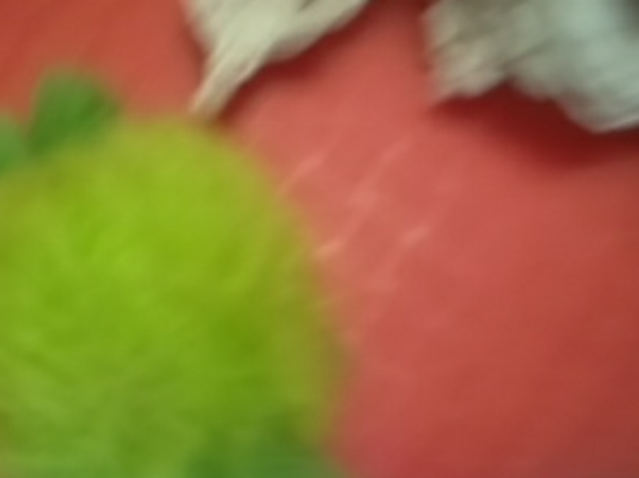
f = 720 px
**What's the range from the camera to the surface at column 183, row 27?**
99 millimetres.

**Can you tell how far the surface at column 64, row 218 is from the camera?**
65 millimetres.

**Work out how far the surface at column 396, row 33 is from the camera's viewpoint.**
100 millimetres.

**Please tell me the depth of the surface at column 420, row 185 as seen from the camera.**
96 millimetres.

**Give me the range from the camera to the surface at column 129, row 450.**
59 millimetres.

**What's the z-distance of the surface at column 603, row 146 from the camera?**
100 millimetres.

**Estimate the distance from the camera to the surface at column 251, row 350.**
63 millimetres.

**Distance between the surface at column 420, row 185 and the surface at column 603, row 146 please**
26 millimetres.

